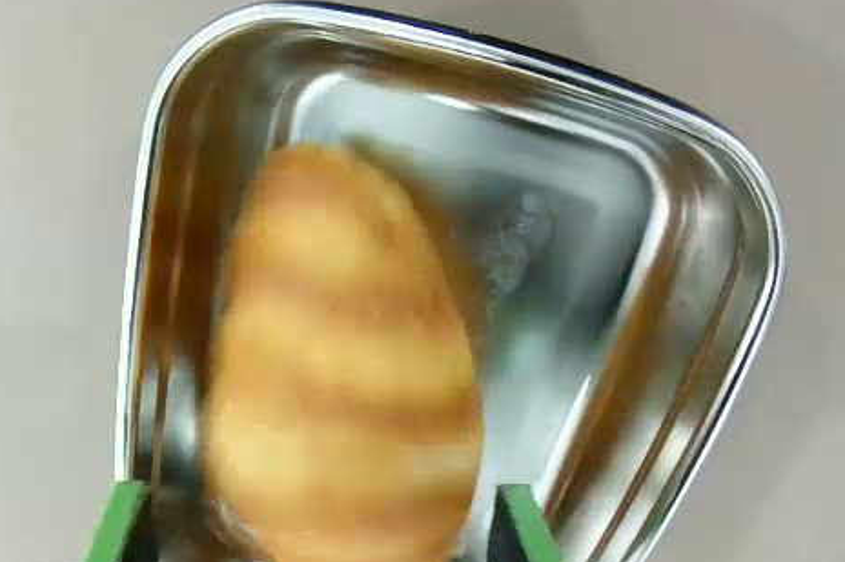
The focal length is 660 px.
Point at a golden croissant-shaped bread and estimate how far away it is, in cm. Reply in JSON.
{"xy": [345, 422], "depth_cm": 14.4}
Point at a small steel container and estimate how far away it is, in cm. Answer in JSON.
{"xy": [620, 215], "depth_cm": 15.5}
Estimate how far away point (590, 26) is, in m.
0.143
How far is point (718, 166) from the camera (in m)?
0.110
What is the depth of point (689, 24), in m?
0.136
